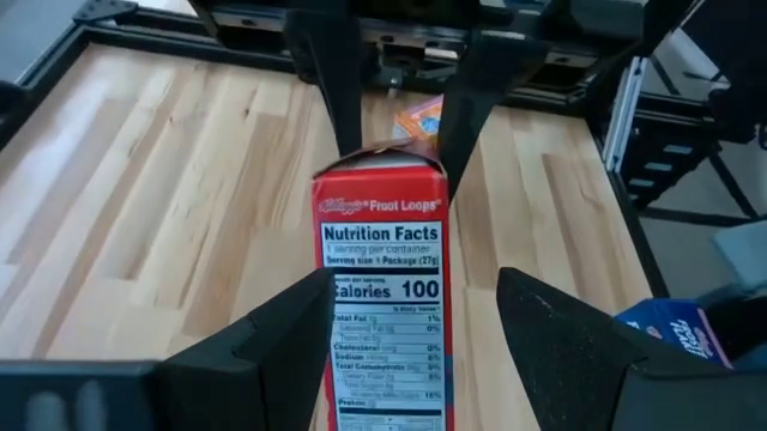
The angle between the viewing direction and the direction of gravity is 36 degrees.
